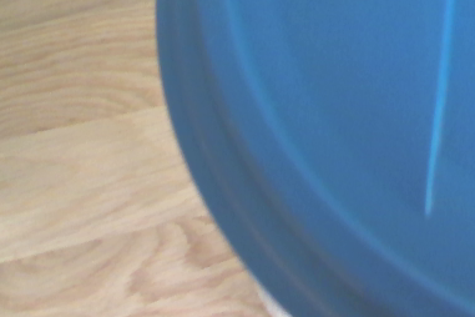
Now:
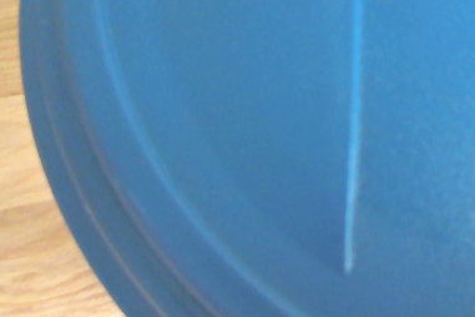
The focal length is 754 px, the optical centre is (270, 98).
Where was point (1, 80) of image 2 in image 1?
[28, 115]
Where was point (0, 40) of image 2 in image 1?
[27, 72]
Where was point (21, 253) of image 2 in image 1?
[53, 303]
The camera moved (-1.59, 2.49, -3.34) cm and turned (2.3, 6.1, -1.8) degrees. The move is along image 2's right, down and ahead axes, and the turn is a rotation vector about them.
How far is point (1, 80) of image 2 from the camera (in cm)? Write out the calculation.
In image 1: (28, 115)
Lens distortion: small
Without the rotation = (28, 115) rotated by (-2.3, -6.1, 1.8) degrees = (-65, 137)
Disparity in x = -65 - 1 = -66 px
Pixels from centre = -65 - 270 = -335 px
Depth = (focal length × move right - pixels from centre × move ahead) / disparity = (754 × (-1.59) - (-335) × (-3.34)) / (-66) = (-1198.86 - 1118.9) / (-66) = -2317.76 / (-66) = 35.1 cm
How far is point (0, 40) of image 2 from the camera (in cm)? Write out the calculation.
In image 1: (27, 72)
Lens distortion: small
Without the rotation = (27, 72) rotated by (-2.3, -6.1, 1.8) degrees = (-64, 93)
Disparity in x = -64 - 0 = -64 px
Pixels from centre = -64 - 270 = -334 px
Depth = (focal length × move right - pixels from centre × move ahead) / disparity = (754 × (-1.59) - (-334) × (-3.34)) / (-64) = (-1198.86 - 1115.56) / (-64) = -2314.42 / (-64) = 36.2 cm
